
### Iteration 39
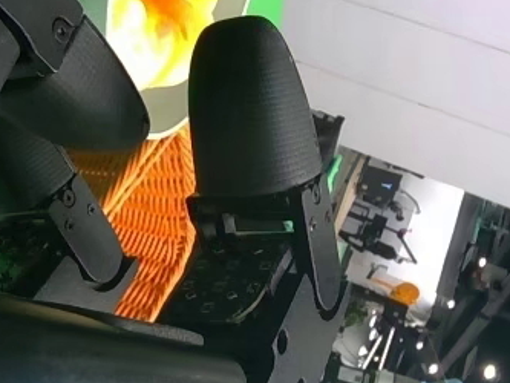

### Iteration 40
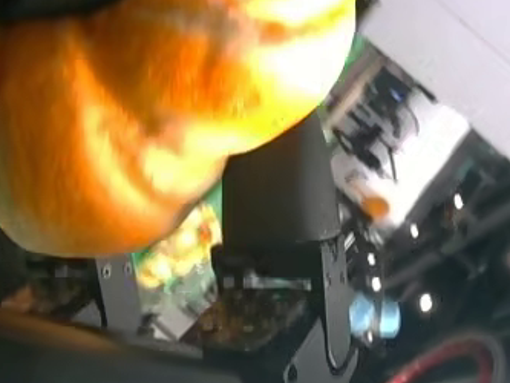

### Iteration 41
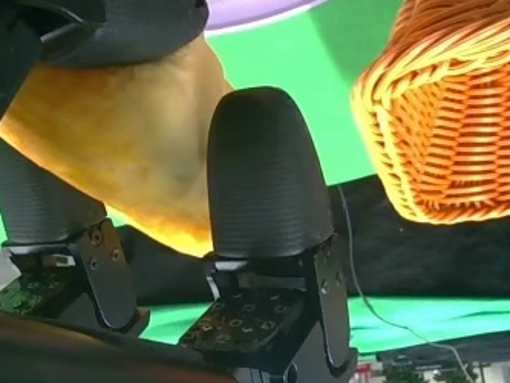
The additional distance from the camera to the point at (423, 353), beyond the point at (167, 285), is 35 centimetres.
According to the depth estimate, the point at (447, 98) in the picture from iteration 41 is 34 centimetres from the camera.
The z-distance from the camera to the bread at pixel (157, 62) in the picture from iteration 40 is 8 centimetres.
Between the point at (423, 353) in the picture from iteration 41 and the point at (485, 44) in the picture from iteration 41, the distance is 107 centimetres.
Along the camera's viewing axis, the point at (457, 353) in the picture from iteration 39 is 652 centimetres out.
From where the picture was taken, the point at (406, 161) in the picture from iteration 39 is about 296 centimetres away.
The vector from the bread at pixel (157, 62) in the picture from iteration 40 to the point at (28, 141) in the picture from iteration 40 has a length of 2 centimetres.
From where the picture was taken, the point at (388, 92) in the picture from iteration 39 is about 277 centimetres away.
